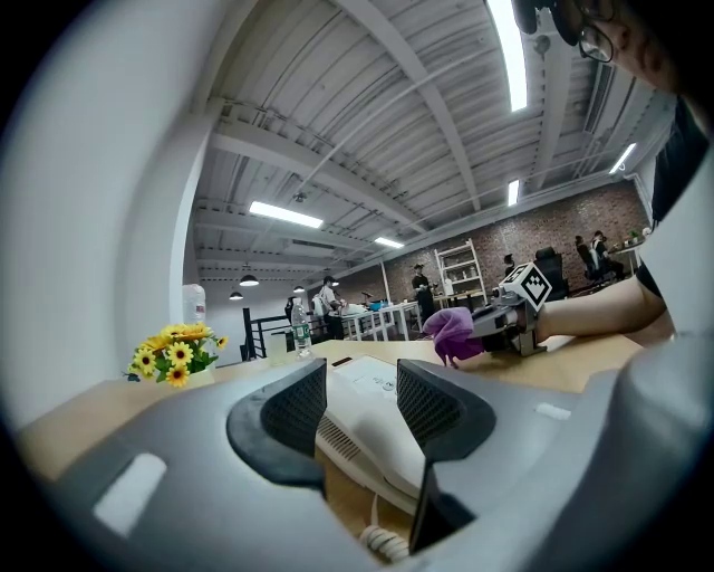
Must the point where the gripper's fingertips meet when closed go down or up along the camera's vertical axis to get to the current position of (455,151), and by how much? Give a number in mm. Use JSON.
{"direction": "up", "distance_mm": 1963}

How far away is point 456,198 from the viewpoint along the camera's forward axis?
11.097 feet

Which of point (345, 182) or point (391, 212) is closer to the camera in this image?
point (345, 182)

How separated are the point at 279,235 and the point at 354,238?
6.709ft

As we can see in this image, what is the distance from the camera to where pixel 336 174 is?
85.31 inches

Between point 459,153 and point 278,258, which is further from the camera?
point 278,258

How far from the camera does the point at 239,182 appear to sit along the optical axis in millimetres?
2116

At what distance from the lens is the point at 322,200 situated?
297.4 cm

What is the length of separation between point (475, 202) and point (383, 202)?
8.000 ft

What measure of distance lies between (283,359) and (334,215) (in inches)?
136.05

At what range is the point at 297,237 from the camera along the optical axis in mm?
3720

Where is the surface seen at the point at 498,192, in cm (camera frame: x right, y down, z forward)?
(333.7, -216.8, 304.8)

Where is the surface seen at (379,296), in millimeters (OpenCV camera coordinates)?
(657, 407, 5109)

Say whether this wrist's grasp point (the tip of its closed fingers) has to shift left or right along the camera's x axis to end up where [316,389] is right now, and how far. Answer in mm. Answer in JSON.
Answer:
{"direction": "left", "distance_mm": 31}

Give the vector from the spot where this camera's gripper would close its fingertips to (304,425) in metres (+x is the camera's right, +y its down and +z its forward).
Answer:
(-0.035, 0.017, -0.043)

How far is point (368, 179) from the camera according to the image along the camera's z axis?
2.665 metres

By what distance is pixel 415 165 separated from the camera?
2426 mm

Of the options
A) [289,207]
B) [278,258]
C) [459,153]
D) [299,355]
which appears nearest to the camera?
[299,355]

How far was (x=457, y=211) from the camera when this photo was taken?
3.917 meters

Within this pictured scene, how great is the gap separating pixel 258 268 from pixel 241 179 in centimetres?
353.5

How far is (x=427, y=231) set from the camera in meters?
4.395

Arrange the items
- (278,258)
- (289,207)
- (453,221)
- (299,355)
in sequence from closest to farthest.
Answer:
(299,355)
(289,207)
(453,221)
(278,258)

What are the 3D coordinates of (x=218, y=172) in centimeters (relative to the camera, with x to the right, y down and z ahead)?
(-206.9, -163.6, 178.1)

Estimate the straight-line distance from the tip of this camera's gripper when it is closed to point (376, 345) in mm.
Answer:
553

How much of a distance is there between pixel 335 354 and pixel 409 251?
4.817 metres

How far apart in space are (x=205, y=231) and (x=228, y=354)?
3.623 m
